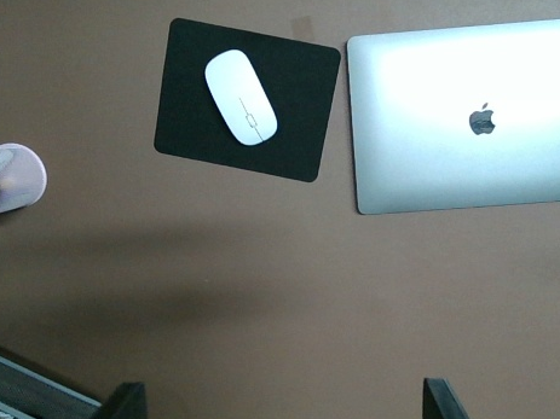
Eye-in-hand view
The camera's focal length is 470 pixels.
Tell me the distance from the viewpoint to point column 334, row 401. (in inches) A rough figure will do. 25 in.
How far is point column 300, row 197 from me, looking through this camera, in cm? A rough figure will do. 58 cm.
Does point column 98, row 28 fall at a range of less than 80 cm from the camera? Yep.
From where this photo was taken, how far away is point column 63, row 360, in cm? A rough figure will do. 66 cm.
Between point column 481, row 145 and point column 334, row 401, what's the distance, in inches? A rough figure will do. 15 in.
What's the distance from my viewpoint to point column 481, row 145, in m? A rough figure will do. 0.54 m.
